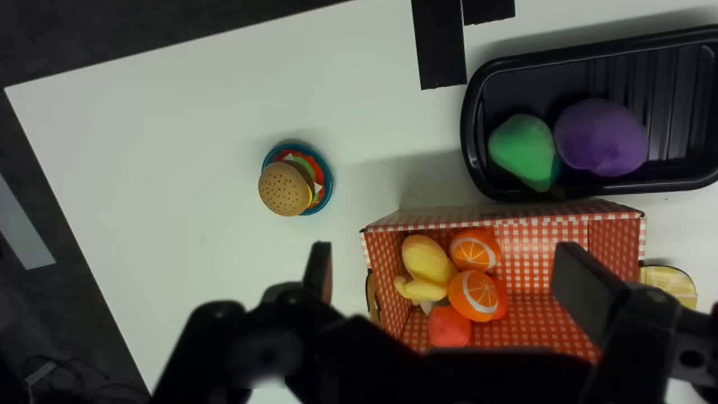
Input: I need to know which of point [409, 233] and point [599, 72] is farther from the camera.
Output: point [409, 233]
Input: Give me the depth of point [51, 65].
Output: 147 centimetres
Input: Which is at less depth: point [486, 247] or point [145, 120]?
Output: point [486, 247]
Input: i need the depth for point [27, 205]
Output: 173 centimetres
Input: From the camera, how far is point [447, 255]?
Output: 53 centimetres
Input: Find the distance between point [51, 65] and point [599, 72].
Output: 175 centimetres
